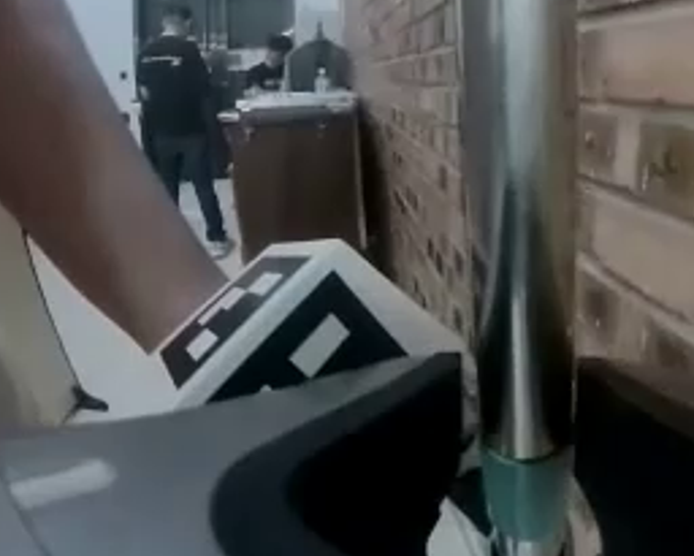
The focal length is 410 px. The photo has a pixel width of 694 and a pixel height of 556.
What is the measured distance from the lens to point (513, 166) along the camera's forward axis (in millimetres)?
66

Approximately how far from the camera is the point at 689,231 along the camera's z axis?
6.31 inches

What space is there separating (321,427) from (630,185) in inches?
8.83

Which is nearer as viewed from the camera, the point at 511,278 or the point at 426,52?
the point at 511,278

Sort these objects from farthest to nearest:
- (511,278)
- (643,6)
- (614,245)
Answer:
(614,245) > (643,6) > (511,278)

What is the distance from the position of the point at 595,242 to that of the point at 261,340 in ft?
0.788

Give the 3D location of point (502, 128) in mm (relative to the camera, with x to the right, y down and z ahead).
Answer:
(26, -25, 64)

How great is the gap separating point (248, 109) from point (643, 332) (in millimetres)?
1264

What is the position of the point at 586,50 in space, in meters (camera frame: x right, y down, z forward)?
(0.152, -0.150, 0.210)

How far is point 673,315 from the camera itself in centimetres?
18.8

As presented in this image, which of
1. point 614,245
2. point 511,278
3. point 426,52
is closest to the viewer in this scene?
point 511,278

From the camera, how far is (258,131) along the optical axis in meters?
1.268

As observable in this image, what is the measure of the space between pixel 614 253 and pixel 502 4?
23.8 centimetres

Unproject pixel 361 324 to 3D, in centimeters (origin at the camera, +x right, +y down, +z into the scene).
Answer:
(0.4, 1.3, 12.7)

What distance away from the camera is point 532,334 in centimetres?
8.0

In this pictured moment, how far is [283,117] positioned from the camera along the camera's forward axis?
4.126 ft

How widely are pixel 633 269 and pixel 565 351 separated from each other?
0.188 metres

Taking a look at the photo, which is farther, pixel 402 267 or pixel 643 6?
pixel 402 267

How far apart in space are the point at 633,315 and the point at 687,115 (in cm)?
14.1

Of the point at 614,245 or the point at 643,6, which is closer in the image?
the point at 643,6

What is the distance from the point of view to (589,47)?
0.674ft

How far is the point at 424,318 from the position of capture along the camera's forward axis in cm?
13.8

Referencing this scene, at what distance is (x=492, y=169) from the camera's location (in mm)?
68
